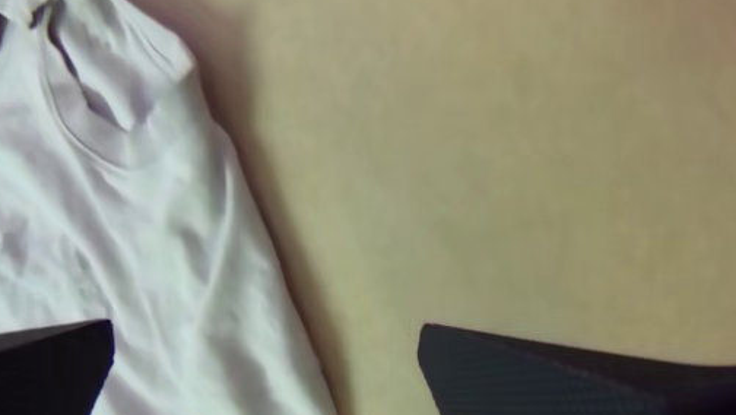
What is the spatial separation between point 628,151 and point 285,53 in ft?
0.48

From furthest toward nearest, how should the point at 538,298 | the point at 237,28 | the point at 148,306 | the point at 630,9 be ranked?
the point at 148,306
the point at 237,28
the point at 538,298
the point at 630,9

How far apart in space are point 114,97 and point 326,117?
0.12 meters

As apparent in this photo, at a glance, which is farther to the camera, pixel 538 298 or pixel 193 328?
pixel 193 328

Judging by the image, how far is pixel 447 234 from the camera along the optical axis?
0.20 meters

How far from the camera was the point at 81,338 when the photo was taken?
83 mm

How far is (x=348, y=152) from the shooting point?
0.21 m

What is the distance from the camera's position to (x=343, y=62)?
0.20m

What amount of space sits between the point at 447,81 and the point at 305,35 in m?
0.06

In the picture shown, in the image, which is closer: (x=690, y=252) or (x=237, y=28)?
(x=690, y=252)

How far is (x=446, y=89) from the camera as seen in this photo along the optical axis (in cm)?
18.9

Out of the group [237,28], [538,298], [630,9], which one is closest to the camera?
[630,9]

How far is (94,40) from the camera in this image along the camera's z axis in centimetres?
24.9

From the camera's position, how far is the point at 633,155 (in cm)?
16.8

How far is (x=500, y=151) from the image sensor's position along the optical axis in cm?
18.5

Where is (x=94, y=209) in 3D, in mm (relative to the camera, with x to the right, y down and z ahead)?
(-158, 1, 261)

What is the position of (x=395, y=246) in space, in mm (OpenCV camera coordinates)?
(11, 16, 206)

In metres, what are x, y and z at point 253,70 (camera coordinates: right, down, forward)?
(-0.050, -0.062, 0.216)

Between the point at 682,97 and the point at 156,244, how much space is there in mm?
245

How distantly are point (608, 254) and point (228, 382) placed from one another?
0.576ft

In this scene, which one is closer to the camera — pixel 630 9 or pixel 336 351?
pixel 630 9

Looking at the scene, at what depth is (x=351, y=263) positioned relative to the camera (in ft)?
0.70

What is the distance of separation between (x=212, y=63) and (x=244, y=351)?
0.449ft
